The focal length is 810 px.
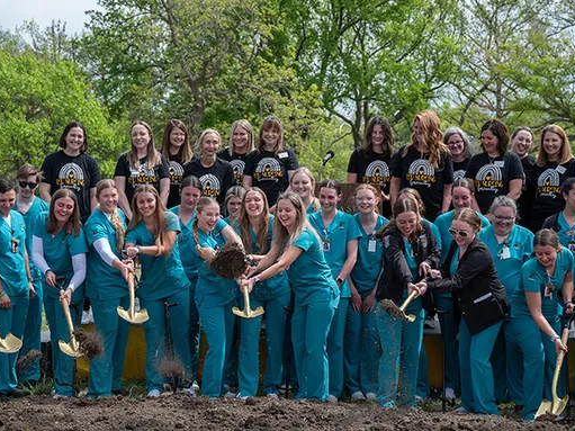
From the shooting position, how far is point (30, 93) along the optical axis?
30016 millimetres

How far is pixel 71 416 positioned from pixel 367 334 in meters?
2.73

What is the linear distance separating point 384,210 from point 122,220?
286 centimetres

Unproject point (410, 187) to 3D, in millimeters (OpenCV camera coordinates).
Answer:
(1209, -278, 8059)

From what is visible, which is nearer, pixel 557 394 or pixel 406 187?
pixel 557 394

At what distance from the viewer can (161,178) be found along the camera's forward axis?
8158 millimetres

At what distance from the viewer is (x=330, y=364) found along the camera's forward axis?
7082 millimetres

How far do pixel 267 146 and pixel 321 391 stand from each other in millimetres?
2700

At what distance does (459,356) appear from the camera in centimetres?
672

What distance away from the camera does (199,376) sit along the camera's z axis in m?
7.66

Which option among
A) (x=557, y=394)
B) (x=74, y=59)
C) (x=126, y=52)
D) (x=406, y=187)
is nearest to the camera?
(x=557, y=394)

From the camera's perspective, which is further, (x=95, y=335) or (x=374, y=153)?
(x=374, y=153)

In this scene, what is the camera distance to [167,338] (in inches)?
277

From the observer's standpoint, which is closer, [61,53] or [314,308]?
[314,308]

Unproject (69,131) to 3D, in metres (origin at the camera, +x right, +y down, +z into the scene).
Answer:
(-2.19, -0.85, 8.08)

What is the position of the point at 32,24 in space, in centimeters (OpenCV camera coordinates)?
(-1187, -889, 3738)

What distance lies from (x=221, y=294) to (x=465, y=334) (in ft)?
6.66

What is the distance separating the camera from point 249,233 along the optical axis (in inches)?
278

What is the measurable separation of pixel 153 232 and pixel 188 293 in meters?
0.61

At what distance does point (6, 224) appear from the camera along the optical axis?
23.4 feet

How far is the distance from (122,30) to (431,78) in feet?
44.3

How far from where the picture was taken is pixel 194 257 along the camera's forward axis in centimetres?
730

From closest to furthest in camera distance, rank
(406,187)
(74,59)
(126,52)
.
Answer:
1. (406,187)
2. (126,52)
3. (74,59)
